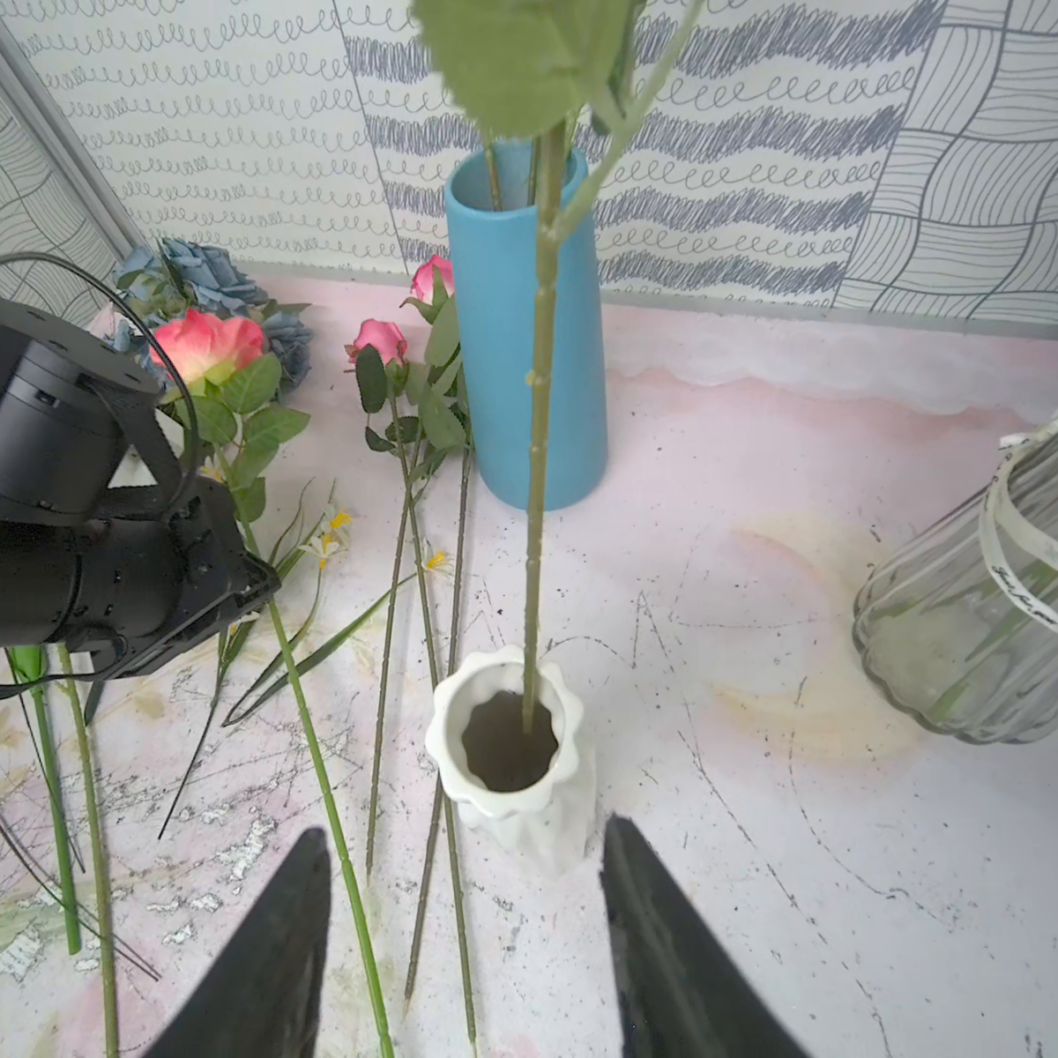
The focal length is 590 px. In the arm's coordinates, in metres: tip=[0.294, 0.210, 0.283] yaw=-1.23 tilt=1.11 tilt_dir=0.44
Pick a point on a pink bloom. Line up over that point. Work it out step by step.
Pink bloom: pixel (207, 345)
Where the gripper would land: (552, 950)
Offset right in the picture ≈ -0.173 m
Offset up in the picture ≈ 0.269 m
Picture right, in the arm's axes = (cos(yaw), sin(yaw)) = (cos(-1.23), sin(-1.23)) = (0.334, -0.942)
Picture up, in the arm's axes = (-sin(yaw), cos(yaw)) = (0.942, 0.334)
Move = offset right * picture right + offset up * picture up = -0.173 * (0.334, -0.942) + 0.269 * (0.942, 0.334) = (0.196, 0.253) m
Target = tip + move = (0.294, 0.210) + (0.196, 0.253) = (0.490, 0.463) m
Length of the move = sqrt(0.196^2 + 0.253^2) = 0.320 m
Lined up already (within 0.02 m)? 0.320 >= 0.02, so no
